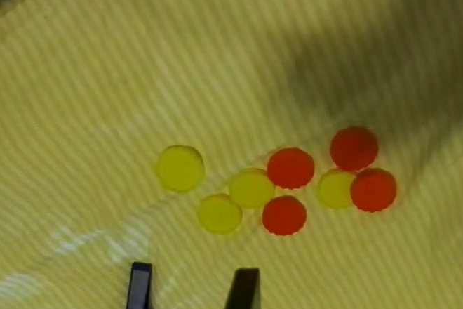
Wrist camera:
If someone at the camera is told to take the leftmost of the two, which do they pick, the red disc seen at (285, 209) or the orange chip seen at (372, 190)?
The red disc.
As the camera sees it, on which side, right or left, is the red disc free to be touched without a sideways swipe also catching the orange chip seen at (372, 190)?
Left.
